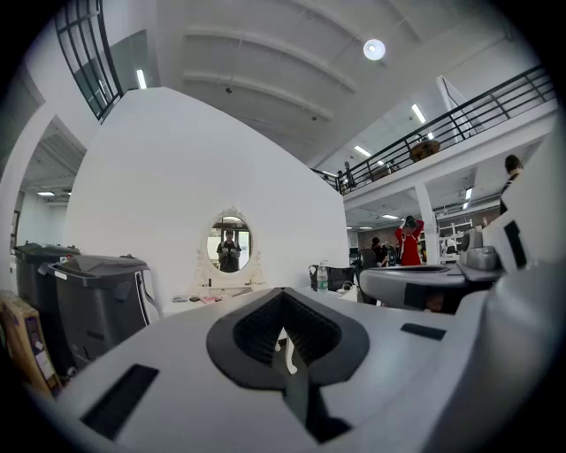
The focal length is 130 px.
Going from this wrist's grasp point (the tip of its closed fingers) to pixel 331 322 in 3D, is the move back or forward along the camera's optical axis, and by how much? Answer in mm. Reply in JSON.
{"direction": "back", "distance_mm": 57}

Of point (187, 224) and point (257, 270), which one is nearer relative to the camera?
point (187, 224)

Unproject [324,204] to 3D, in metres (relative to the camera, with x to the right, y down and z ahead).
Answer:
(0.627, -0.311, 1.918)

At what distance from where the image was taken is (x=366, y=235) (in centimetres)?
601.7

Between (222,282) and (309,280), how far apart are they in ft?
3.32

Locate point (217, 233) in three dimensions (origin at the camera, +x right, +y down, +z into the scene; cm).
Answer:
(-63.5, 7.3, 123.7)

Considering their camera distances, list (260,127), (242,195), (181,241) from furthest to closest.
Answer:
1. (260,127)
2. (242,195)
3. (181,241)

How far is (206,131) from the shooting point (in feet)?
4.33

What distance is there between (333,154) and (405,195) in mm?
2966

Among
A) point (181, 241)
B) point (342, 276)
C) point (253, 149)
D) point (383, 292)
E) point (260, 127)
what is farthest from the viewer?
point (260, 127)

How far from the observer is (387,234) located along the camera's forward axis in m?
5.38

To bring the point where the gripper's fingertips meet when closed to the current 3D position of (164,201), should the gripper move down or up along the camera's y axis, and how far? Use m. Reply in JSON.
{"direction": "up", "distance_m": 0.291}

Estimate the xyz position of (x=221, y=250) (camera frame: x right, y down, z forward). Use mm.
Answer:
(-591, 246, 1234)

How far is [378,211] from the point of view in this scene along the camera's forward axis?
4886 mm

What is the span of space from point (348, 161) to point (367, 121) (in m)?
1.76

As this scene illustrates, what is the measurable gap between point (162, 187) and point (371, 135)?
590.8 cm

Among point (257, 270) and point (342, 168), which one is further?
point (342, 168)

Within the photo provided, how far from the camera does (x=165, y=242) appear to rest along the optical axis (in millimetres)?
1006

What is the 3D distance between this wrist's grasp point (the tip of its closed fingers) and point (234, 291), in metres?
1.24

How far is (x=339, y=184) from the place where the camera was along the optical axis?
14.502 ft

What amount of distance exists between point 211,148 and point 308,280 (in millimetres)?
1972

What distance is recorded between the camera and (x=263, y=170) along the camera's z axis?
1.56 meters

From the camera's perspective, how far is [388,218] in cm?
505.9

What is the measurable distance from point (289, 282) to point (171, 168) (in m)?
1.81

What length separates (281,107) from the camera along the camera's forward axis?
3.53 meters

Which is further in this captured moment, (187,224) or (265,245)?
(265,245)

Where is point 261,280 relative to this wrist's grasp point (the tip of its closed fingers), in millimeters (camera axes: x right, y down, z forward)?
(-221, 512, 1215)
